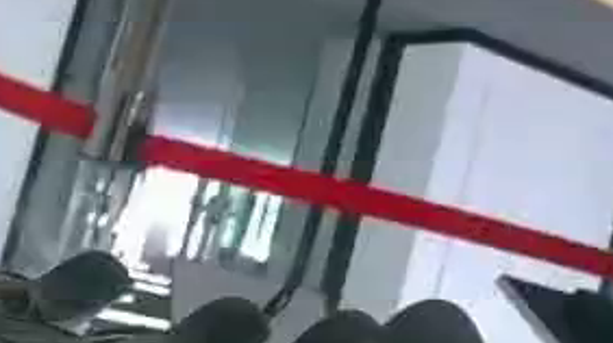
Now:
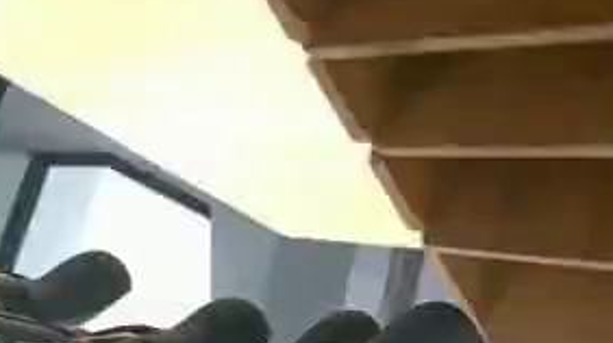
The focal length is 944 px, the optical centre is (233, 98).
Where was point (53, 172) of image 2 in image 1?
[409, 53]
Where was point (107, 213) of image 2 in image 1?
[477, 98]
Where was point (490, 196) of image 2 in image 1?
out of view
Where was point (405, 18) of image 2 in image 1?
out of view
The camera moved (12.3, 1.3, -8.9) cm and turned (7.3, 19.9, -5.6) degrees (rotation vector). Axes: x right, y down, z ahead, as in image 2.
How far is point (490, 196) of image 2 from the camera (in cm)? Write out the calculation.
In image 1: out of view, so can't triangulate
Depth by eye ≈ 18.9 cm
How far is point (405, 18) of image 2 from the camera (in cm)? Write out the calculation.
In image 1: out of view, so can't triangulate
Depth by eye ≈ 16.0 cm
